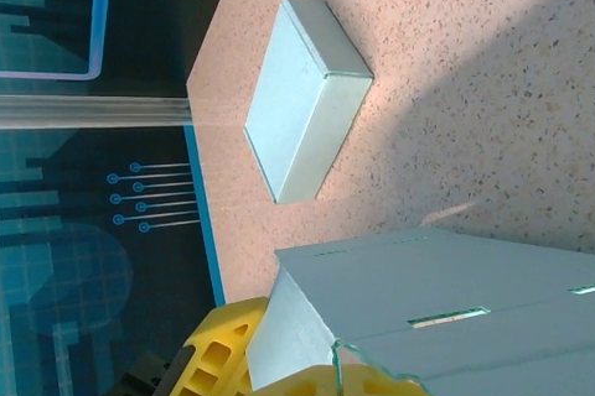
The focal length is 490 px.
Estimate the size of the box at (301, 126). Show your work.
True size ≈ 16.9 cm
Edge pixels: (279, 202), (334, 15)
Size in pixels = √((334 - 279)² + (202 - 15)²) = 195 px
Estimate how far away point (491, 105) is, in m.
0.279
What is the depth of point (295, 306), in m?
0.174
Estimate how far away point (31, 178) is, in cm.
77.3
